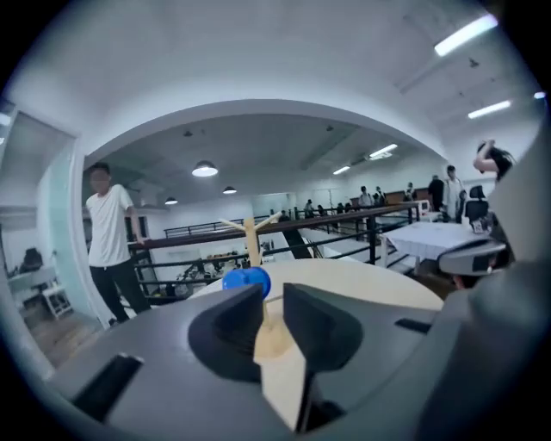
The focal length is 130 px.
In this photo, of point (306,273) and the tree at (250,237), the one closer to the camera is the tree at (250,237).
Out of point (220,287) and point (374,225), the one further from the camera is point (374,225).
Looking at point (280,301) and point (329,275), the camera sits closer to point (280,301).
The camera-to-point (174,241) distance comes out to 907mm.
